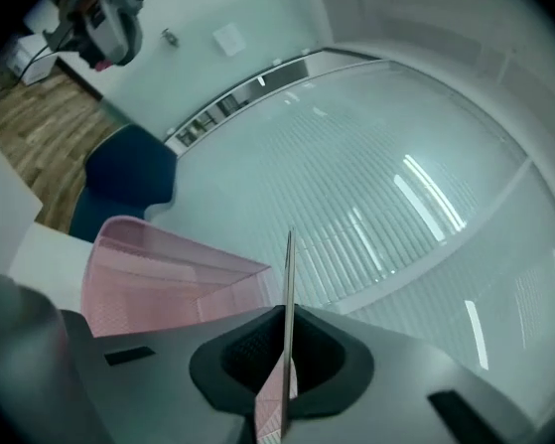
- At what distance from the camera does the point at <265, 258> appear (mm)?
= 421
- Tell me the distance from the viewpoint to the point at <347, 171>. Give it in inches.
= 16.9
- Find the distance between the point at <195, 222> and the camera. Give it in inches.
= 23.3
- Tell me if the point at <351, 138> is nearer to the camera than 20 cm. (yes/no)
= No
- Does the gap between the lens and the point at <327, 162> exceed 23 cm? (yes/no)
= Yes
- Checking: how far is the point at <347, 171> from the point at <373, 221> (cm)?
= 18.0
